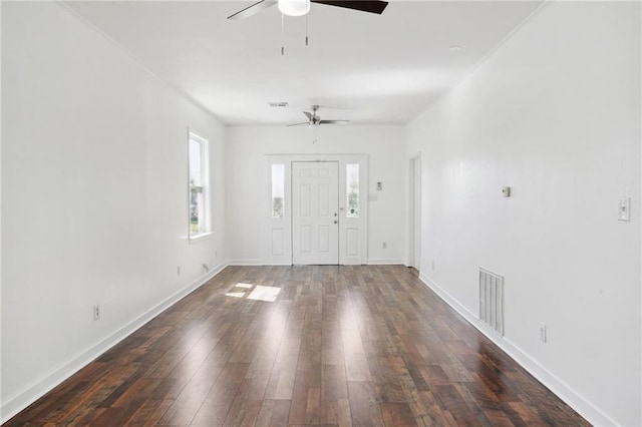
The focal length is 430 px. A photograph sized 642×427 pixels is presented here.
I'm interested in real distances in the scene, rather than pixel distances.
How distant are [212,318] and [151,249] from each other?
3.24ft

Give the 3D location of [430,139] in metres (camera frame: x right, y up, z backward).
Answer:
(1.60, 1.07, -6.25)

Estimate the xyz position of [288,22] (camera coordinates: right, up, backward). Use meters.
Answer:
(-0.25, 1.46, -3.29)

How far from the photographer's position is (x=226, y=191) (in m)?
8.09

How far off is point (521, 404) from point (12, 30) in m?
3.80

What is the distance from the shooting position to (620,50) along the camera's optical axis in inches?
88.1

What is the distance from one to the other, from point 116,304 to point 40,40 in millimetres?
2179

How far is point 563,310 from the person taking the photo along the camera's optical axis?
276cm

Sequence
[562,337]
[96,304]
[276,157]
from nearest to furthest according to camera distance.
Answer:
[562,337] → [96,304] → [276,157]

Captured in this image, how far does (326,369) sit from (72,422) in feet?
5.32

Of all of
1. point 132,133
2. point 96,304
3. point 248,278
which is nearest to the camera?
point 96,304

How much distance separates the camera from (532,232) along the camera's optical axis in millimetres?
3176

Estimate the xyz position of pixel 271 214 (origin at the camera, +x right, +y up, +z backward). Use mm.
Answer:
(-942, -10, -8141)

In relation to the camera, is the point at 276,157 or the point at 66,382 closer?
the point at 66,382

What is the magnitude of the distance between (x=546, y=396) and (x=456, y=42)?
2.83 m

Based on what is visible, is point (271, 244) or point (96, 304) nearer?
point (96, 304)

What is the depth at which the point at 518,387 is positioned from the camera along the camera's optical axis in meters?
2.87

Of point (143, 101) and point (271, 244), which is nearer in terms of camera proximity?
point (143, 101)

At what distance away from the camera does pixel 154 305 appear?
15.3ft

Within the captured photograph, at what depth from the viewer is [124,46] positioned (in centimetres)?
381

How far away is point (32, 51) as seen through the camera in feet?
8.97

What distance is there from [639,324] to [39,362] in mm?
3446

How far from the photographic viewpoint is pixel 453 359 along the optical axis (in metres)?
3.37
